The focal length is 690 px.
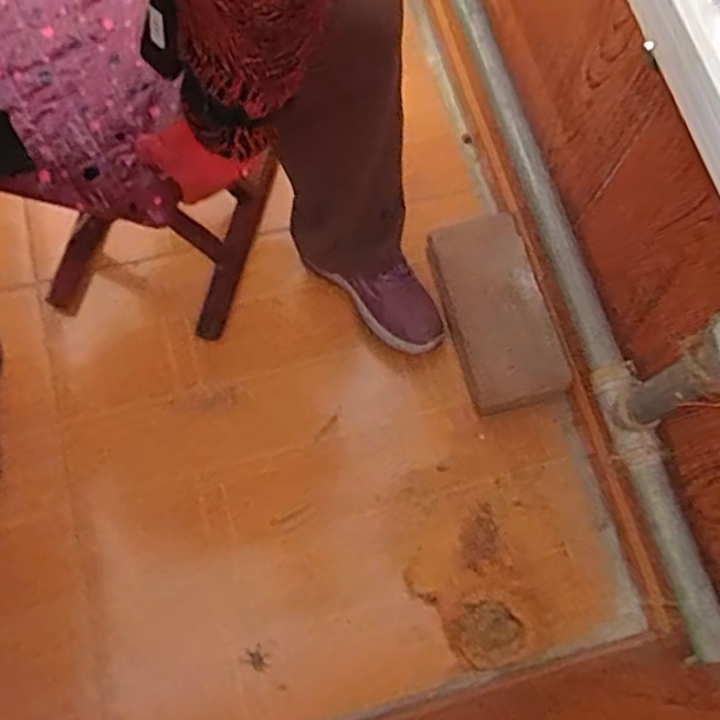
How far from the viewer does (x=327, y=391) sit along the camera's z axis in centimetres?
85.3

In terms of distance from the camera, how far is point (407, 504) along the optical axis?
0.807m

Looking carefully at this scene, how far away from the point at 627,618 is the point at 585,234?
0.436 metres

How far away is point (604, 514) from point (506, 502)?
119mm

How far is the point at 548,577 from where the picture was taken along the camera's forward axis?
783mm

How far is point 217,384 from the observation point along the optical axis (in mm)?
848

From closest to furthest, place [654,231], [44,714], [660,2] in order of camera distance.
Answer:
[660,2]
[654,231]
[44,714]

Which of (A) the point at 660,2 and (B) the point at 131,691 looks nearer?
(A) the point at 660,2

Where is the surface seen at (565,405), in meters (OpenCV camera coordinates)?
(0.249, 0.055, 0.831)

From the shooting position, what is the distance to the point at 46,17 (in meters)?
0.615

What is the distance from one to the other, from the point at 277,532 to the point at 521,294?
40.6 cm

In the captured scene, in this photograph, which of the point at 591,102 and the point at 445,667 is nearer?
the point at 591,102

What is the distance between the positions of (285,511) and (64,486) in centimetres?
26.0

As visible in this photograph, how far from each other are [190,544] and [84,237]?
38.2cm

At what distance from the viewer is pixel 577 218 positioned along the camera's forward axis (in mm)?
714

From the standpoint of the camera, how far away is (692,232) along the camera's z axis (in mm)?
525

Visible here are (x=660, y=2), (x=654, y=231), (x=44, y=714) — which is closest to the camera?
(x=660, y=2)

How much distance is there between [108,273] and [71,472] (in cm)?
26.6

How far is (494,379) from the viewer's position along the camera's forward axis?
0.807 meters

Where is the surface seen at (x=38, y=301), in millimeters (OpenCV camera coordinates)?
(-409, -74, 877)

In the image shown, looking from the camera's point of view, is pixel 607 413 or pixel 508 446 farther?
pixel 508 446

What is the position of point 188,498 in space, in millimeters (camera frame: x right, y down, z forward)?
(-200, 162, 802)

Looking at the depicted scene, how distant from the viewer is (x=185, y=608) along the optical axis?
0.766 meters
